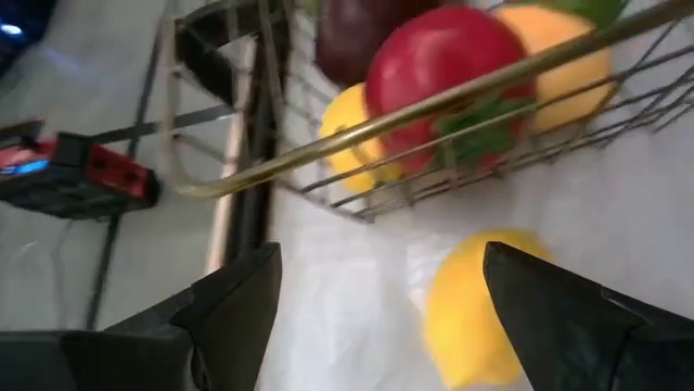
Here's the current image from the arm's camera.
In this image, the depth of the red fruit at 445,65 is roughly 11.8 centimetres.
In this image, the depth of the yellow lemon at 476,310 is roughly 13.3 centimetres.
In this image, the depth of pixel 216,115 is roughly 149.3 centimetres.
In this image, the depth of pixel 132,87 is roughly 178.6 centimetres.
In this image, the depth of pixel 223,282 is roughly 7.7 centimetres.
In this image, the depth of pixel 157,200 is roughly 146.4 centimetres.
